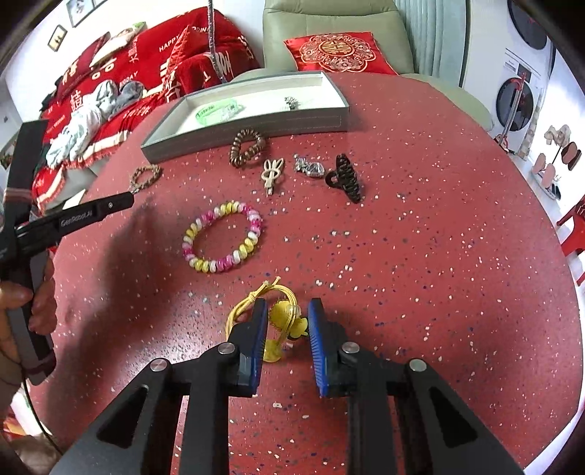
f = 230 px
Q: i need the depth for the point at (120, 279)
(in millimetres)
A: Depth: 178 millimetres.
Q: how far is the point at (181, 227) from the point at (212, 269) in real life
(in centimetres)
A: Somewhere around 6.7 centimetres.
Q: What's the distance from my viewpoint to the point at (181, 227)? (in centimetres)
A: Close to 20.0 centimetres.
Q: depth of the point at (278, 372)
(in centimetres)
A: Close to 12.6 centimetres.
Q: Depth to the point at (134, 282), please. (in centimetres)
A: 17.5 centimetres from the camera.
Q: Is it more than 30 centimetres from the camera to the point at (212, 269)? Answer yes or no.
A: no
